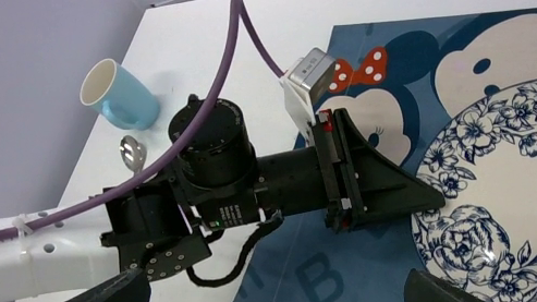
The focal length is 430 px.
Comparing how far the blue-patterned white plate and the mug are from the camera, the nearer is the blue-patterned white plate.
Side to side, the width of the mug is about 3.1 in.
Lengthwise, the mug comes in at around 4.9 in.
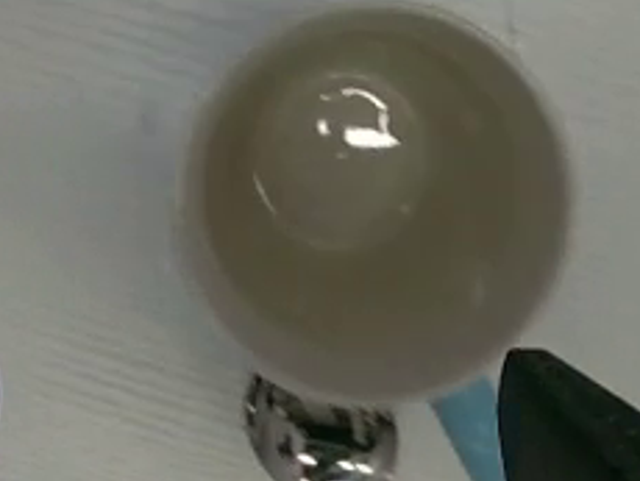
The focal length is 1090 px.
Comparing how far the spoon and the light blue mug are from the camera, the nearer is the light blue mug.
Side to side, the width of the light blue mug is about 3.1 in.
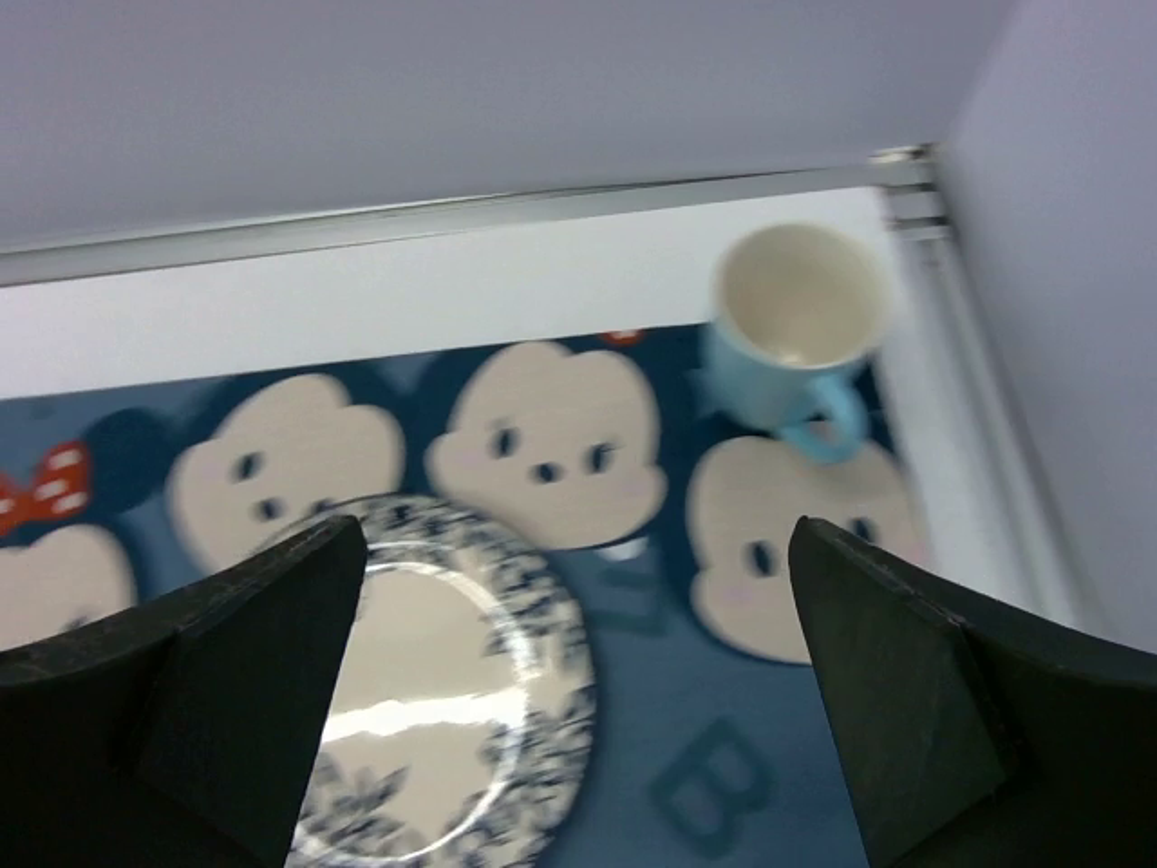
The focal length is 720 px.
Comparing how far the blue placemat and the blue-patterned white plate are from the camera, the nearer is the blue-patterned white plate.
